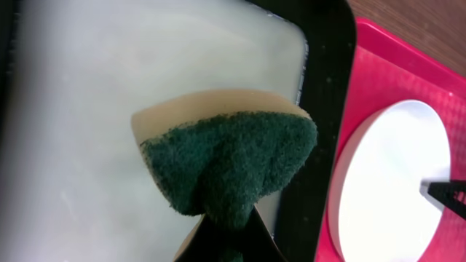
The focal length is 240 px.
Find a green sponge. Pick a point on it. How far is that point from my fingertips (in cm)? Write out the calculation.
Where the fingertips would meet: pixel (231, 215), depth ≈ 9.5 cm
Green sponge: pixel (227, 159), depth ≈ 7.3 cm
Forward = object depth − fingertip depth = 7.3 − 9.5 = -2.2 cm
Right of the fingertips ≈ -0.1 cm
Down from the fingertips ≈ -2.5 cm
Total distance = √(forward² + right² + down²) = √((-2.2)² + (-0.1)² + (-2.5)²) = 3.3 cm
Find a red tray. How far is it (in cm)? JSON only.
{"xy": [397, 75], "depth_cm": 24.3}
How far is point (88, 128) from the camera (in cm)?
12.5
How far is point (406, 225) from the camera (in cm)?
27.4
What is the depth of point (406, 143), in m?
0.26
